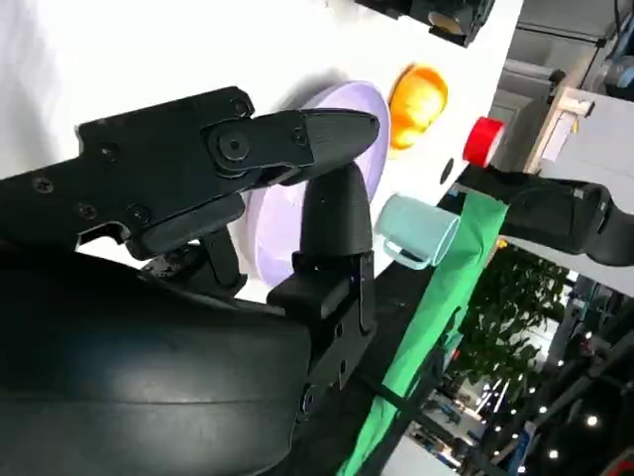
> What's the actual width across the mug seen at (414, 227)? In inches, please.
4 inches
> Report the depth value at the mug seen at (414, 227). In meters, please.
0.53 meters
